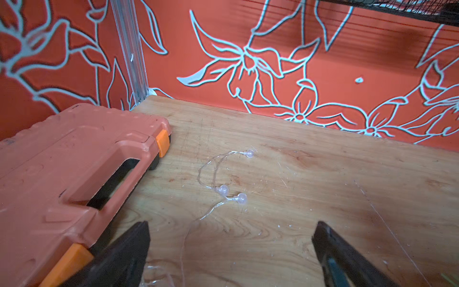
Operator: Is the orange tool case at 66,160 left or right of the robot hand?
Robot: Left.
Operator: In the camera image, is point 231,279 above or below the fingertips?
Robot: Below.
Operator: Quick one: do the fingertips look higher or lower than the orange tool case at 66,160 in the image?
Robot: Lower.
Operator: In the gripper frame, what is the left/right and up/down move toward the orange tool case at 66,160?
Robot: Left by 0.220m and down by 0.032m.
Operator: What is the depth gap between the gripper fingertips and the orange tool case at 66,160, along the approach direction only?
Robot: Roughly 0.115m.
